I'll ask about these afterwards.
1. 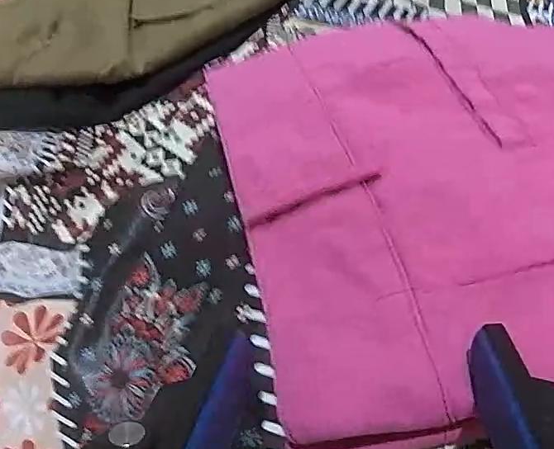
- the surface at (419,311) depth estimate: 141 millimetres.
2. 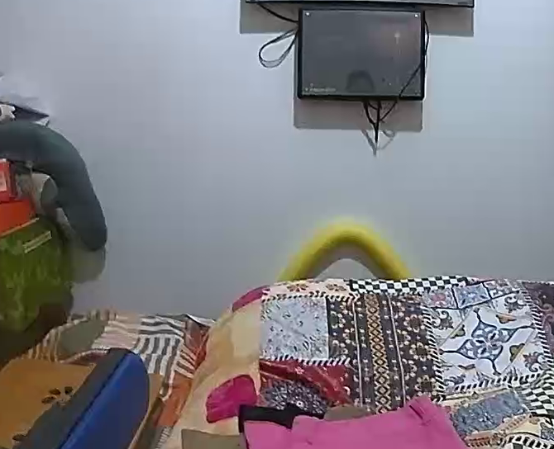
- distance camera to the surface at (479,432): 577 millimetres.
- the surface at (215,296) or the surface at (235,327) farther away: The surface at (215,296).
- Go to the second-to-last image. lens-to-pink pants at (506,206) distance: 158 millimetres.
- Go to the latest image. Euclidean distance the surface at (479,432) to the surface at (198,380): 514 millimetres.
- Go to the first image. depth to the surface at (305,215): 172 millimetres.
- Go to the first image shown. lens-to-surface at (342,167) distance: 180 millimetres.
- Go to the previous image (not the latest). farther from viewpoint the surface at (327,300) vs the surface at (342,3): The surface at (342,3).
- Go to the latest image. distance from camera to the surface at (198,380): 901 millimetres.
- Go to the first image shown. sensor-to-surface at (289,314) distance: 153 millimetres.
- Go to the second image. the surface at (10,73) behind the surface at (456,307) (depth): 744 millimetres.
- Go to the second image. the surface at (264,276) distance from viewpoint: 1763 millimetres.
